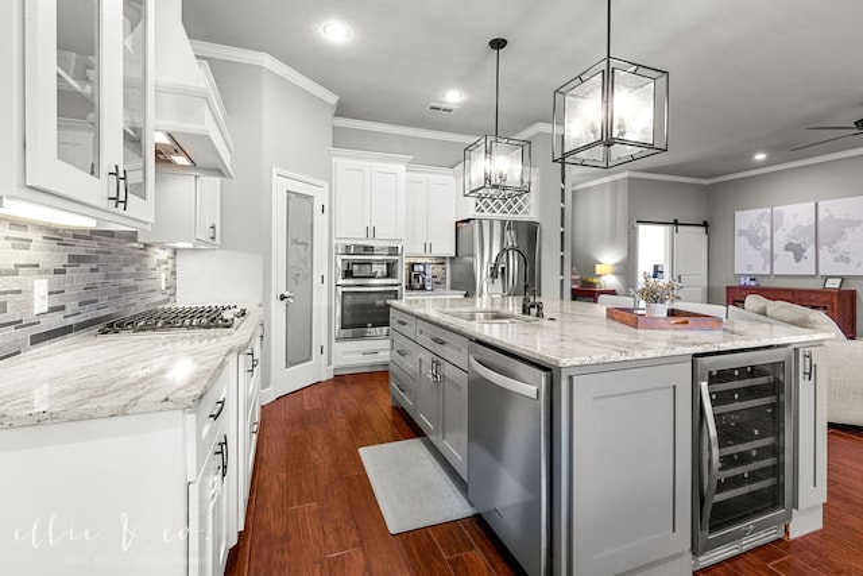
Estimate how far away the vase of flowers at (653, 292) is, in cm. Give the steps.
Edge pixels: (634, 289), (676, 301)
Actual size ≈ 21.5 cm
Apparent size = √((676 − 634)² + (301 − 289)²) = 44 px
Focal length ≈ 400 px
Depth = focal length × actual size / apparent size = 400 × 21.5 / 44 = 195.5 cm
